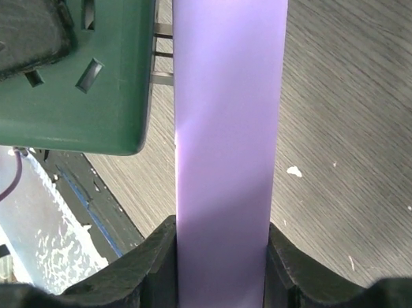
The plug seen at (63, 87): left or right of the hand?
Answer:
Left
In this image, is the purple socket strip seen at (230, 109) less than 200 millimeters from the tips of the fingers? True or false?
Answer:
True
